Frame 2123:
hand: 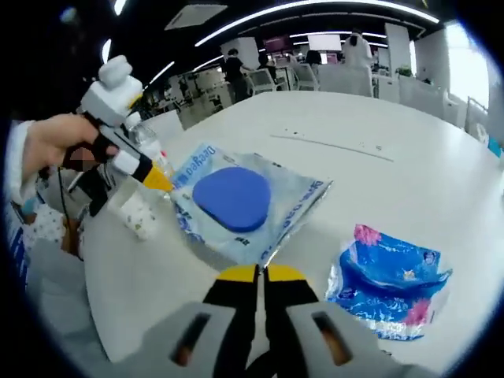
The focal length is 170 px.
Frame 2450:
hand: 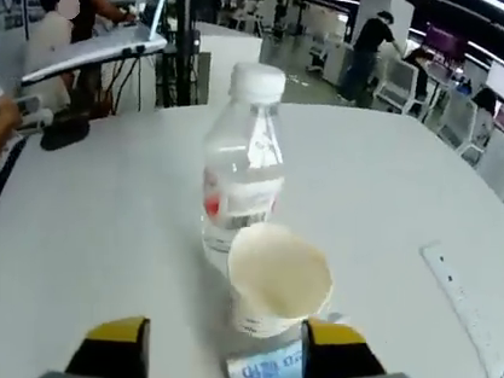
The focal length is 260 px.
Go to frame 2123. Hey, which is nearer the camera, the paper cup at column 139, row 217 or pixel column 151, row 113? The paper cup at column 139, row 217.
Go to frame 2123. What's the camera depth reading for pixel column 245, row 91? 116.8 inches.
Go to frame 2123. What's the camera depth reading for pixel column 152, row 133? 9.4 inches.
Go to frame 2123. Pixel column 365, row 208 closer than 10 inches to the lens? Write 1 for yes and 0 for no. 1
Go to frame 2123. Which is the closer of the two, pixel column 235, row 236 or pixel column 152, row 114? Pixel column 235, row 236.
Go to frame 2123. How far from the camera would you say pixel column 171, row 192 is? 8.4 inches.
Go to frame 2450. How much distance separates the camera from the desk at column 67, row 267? 7.7 inches.
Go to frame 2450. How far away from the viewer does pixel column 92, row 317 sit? 6.6 inches.
